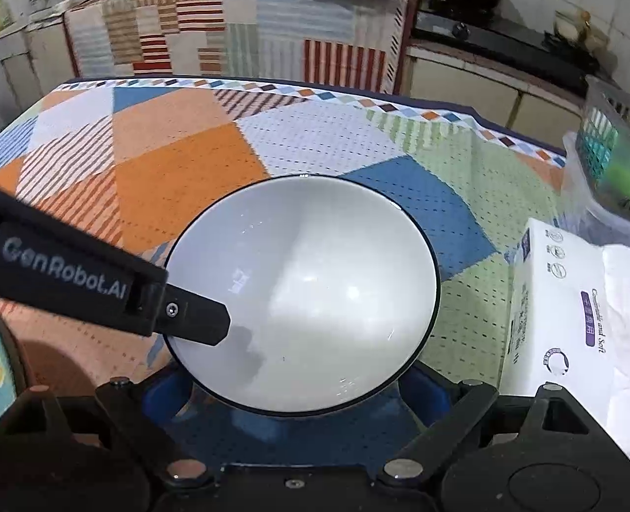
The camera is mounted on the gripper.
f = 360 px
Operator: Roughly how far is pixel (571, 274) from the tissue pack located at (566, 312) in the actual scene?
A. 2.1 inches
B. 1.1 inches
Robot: B. 1.1 inches
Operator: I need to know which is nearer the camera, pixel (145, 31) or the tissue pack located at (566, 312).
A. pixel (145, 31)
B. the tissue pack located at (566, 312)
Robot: B. the tissue pack located at (566, 312)
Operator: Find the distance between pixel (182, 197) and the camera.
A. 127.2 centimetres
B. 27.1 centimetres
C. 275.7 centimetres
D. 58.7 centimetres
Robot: B. 27.1 centimetres
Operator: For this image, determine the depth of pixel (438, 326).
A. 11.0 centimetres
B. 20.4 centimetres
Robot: B. 20.4 centimetres
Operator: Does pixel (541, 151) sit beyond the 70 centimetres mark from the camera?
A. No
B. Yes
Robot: A. No
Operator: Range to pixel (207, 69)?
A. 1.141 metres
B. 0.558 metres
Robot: A. 1.141 metres
